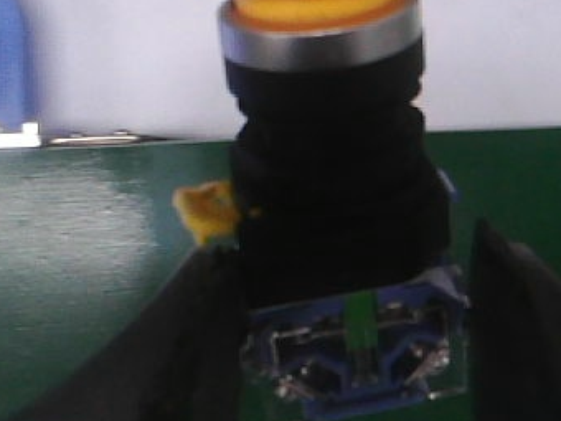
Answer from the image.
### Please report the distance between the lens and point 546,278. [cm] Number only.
10

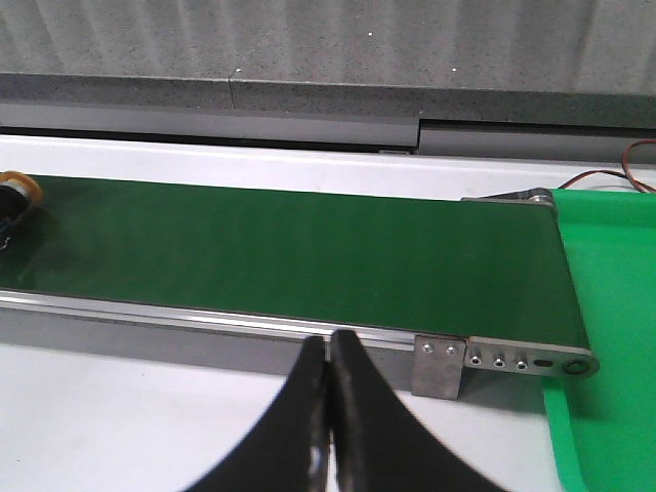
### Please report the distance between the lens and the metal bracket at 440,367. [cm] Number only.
36

